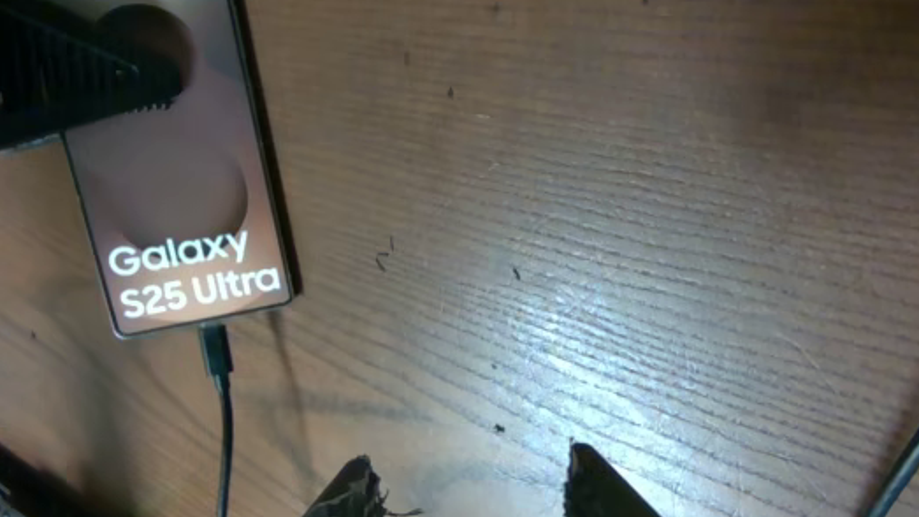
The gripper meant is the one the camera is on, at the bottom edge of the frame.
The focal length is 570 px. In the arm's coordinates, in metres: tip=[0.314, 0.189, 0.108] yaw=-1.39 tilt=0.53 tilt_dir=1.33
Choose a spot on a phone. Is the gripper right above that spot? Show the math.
Phone: pixel (169, 166)
Spot straight below the gripper: (619, 322)
Offset right in the image: about -0.195 m
Offset up in the image: about 0.051 m
Image right, in the arm's axes = (cos(yaw), sin(yaw)) = (cos(-1.39), sin(-1.39)) = (0.180, -0.984)
Image up, in the arm's axes = (-sin(yaw), cos(yaw)) = (0.984, 0.180)
Move = offset right * image right + offset up * image up = -0.195 * (0.180, -0.984) + 0.051 * (0.984, 0.180) = (0.015, 0.201) m
New position = tip + move = (0.314, 0.189) + (0.015, 0.201) = (0.329, 0.390) m
Length of the move = sqrt(0.015^2 + 0.201^2) = 0.202 m
Lined up (within 0.02 m)? 0.202 >= 0.02, so no
